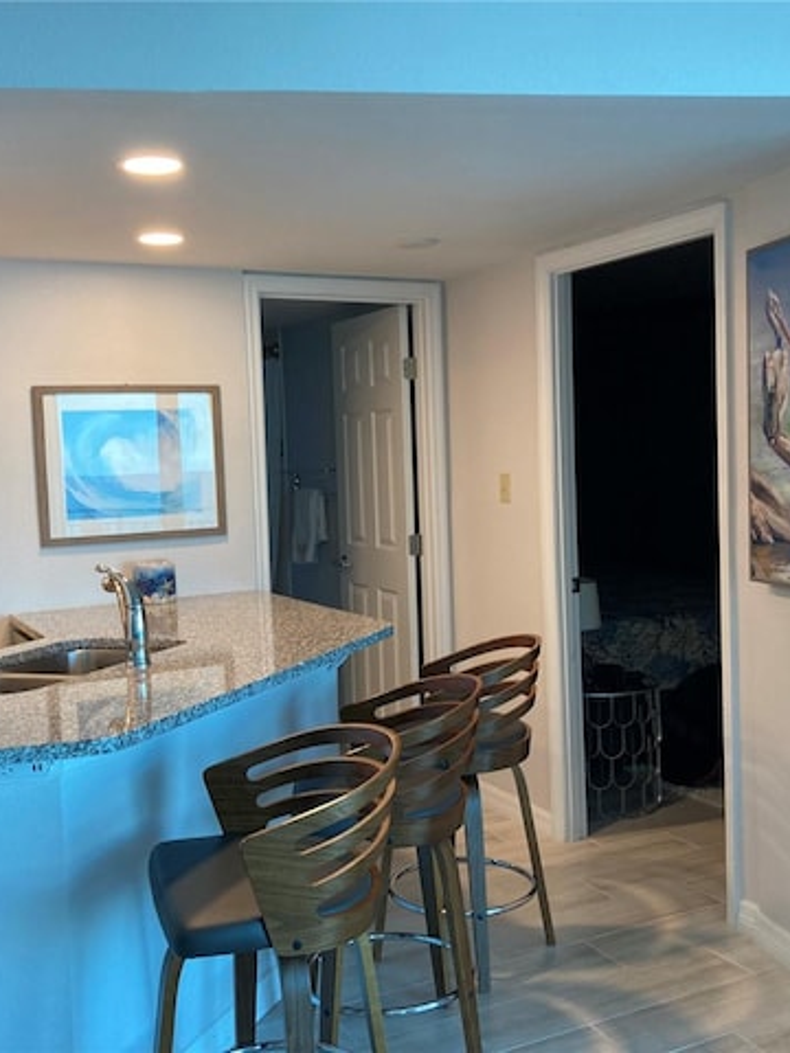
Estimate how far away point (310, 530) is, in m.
5.680
